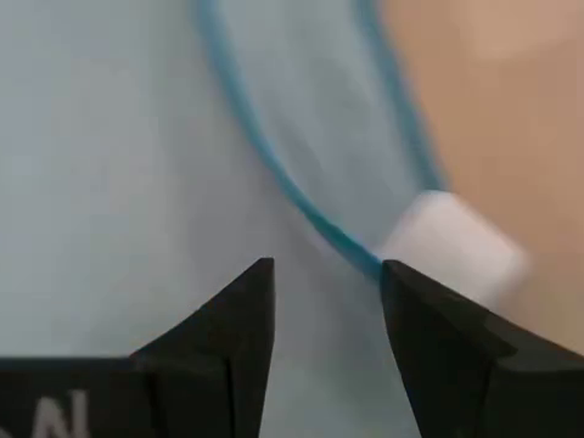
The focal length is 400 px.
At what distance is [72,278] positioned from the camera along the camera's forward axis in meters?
0.152

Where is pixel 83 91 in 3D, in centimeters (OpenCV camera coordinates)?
(-8.8, -5.4, 16.5)

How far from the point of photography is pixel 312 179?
153 mm

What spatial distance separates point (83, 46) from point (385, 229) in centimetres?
14.9

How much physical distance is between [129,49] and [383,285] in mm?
144

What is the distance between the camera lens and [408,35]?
160 millimetres

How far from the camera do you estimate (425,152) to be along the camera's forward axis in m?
0.152

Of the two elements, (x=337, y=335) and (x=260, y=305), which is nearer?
(x=260, y=305)

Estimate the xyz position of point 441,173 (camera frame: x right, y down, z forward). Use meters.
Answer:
(0.057, -0.017, 0.150)

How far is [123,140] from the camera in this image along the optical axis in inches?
6.29

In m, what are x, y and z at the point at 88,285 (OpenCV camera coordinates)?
(-0.079, 0.026, 0.151)

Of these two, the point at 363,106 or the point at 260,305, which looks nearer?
the point at 260,305

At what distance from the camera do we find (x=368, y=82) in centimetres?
15.8

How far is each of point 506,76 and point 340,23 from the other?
7.0cm

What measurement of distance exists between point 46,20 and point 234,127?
101 millimetres

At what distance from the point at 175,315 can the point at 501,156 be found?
0.137m

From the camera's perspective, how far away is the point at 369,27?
0.162 m

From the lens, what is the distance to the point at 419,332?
0.267 feet

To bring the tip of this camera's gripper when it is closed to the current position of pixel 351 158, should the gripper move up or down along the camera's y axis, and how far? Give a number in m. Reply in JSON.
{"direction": "up", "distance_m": 0.042}

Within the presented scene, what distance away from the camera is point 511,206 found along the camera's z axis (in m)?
0.147

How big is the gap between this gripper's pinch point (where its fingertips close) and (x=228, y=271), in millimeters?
52

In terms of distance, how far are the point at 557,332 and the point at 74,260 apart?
181mm

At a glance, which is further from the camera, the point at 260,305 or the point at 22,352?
the point at 22,352

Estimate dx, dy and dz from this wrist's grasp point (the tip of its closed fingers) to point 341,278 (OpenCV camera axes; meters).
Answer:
(0.009, 0.003, 0.037)

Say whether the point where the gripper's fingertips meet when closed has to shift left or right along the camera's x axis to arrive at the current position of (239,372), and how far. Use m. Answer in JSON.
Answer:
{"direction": "left", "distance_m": 0.019}
